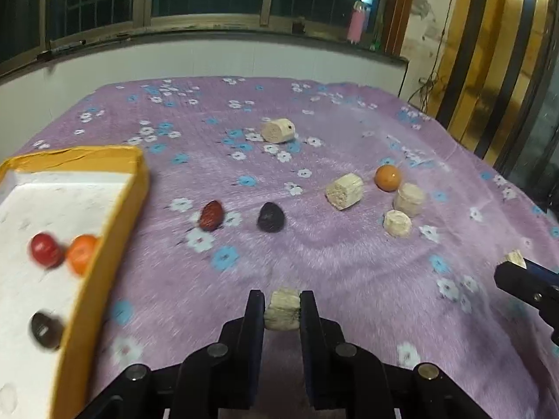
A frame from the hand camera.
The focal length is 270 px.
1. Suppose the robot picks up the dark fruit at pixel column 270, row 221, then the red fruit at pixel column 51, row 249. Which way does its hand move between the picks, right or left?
Left.
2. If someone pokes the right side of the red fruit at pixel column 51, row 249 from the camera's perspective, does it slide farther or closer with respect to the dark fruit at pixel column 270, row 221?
Farther.
